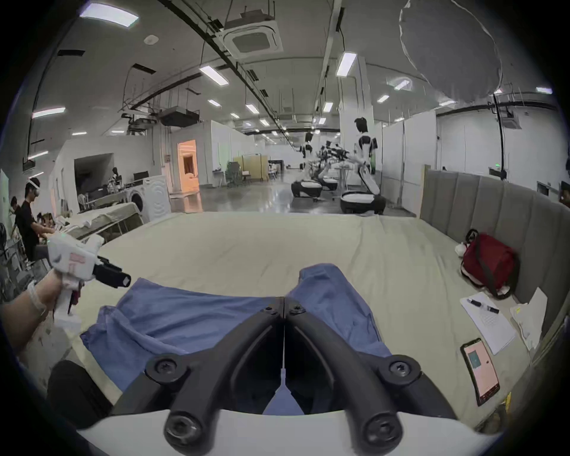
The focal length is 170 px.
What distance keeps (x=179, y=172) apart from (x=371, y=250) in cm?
826.9

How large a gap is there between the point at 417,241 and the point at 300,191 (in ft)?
10.949

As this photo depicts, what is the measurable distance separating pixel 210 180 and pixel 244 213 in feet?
21.625

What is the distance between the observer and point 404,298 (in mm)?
336

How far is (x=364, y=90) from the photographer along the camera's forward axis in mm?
4159

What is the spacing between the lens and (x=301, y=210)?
9.810 ft

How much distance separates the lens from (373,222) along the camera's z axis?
882 mm

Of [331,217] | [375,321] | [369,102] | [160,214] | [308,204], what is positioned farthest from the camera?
[369,102]

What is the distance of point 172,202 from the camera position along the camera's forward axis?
4688 mm

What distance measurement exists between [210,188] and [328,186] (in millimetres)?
5020

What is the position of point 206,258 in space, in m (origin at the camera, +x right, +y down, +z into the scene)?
(-0.283, 0.110, 0.561)

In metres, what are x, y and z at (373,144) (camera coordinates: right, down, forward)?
(1.285, -1.222, 2.031)

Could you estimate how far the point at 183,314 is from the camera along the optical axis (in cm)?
29.8

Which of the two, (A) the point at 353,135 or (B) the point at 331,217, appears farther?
(A) the point at 353,135

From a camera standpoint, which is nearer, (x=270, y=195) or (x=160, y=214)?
(x=160, y=214)

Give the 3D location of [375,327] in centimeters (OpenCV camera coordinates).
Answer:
(17.8, 19.5, 26.3)

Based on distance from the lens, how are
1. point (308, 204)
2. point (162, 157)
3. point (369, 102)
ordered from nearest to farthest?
point (308, 204) → point (369, 102) → point (162, 157)

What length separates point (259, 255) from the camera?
1.924 ft

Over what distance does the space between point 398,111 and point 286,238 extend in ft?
35.337

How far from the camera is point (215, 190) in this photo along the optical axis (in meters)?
6.070

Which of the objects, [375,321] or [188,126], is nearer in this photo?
[375,321]

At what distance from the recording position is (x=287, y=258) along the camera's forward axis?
0.563 metres

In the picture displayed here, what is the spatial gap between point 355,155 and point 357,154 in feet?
0.438
